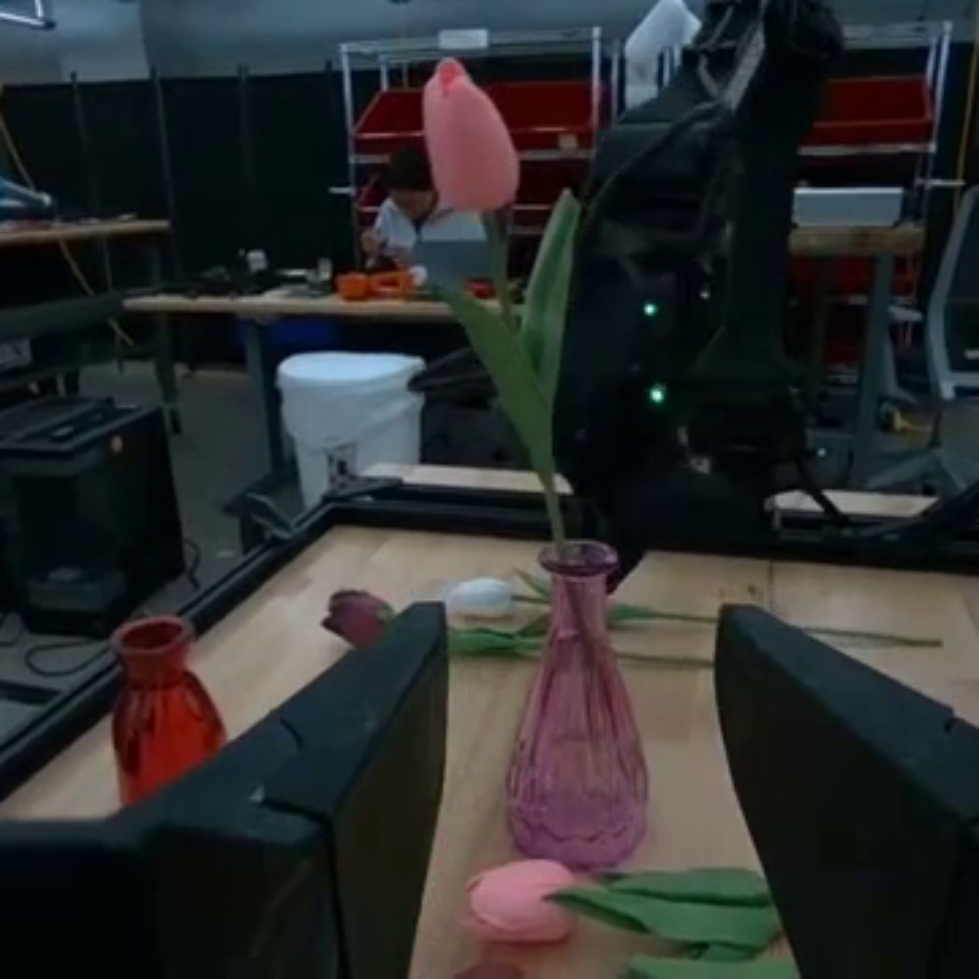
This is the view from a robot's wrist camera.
How far is the leaf at column 686, row 923 displaced sideways from the gripper fingers? Answer in centimeters.
About 6.0 cm to the right, I think.

How should the jaws travel relative to themselves to get to the pink tulip at column 474, row 164? Answer in centimeters.
Move the gripper 2.6 cm to the left, 6.0 cm up and 24.5 cm forward.

What's the spacing between the jaw tips and the pink vase at column 577, row 770? Answer in centimeters.
It measures 32.4 cm.

Determine the vertical component, in the gripper camera image, of the leaf at column 686, row 923's offset from the gripper's pointing line. Answer in centimeters.
Around 23.4 cm down, I think.

how far do I still have to push forward to be even with the leaf at column 686, row 923
Answer in centimeters.
Around 18.4 cm forward.

